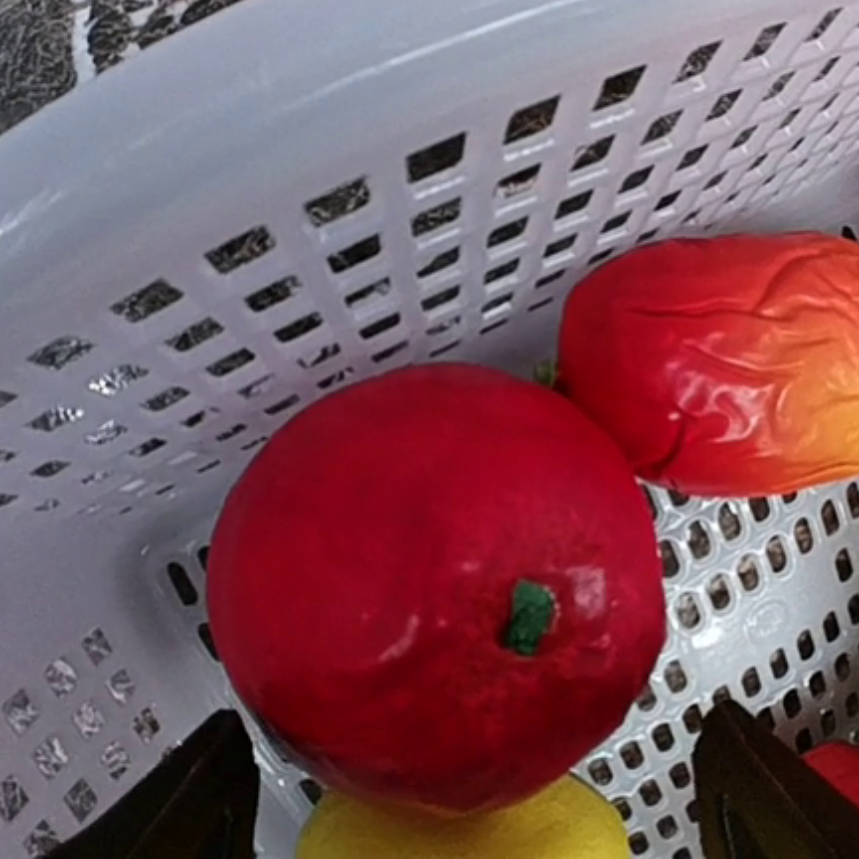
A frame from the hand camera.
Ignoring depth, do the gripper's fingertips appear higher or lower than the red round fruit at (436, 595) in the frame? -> lower
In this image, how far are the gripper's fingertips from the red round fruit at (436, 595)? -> 3 centimeters
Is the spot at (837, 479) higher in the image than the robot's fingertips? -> yes
